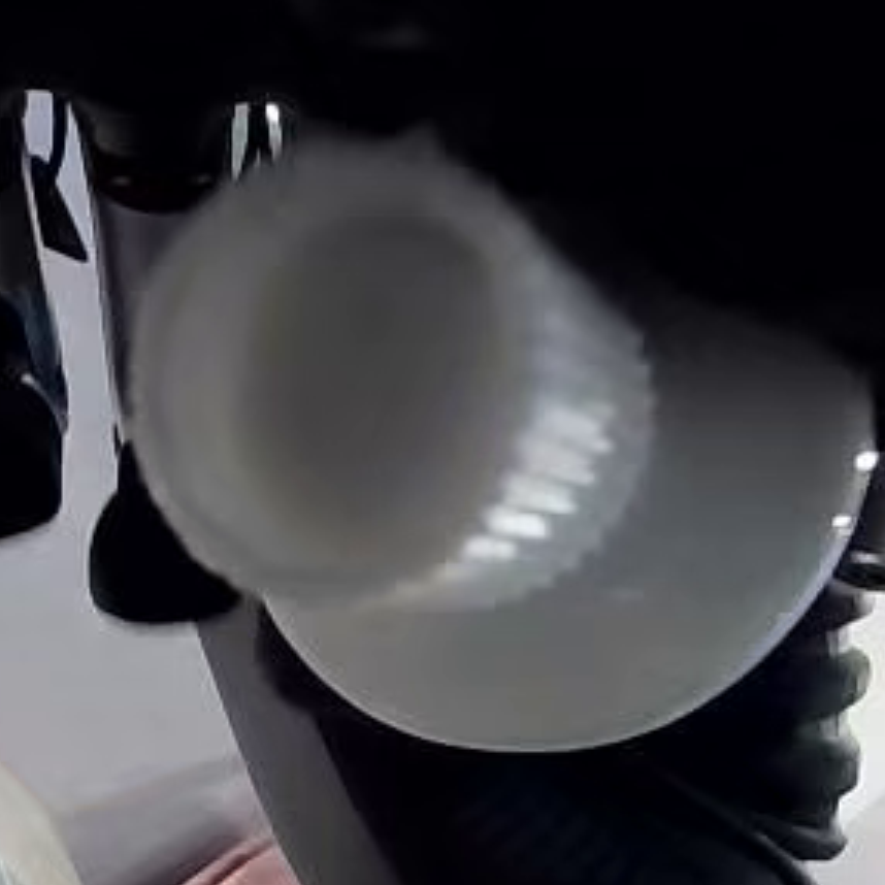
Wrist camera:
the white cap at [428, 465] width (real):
4.0 cm
